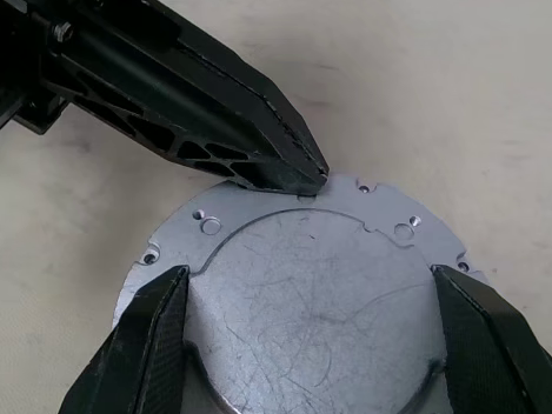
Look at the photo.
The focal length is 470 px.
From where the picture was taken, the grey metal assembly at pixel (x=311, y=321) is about 10.0 centimeters away.
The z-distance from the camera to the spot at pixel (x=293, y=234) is 11.2 centimeters.
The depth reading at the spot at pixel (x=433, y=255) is 11.2 centimeters.
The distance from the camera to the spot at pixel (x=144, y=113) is 10.8 centimeters.
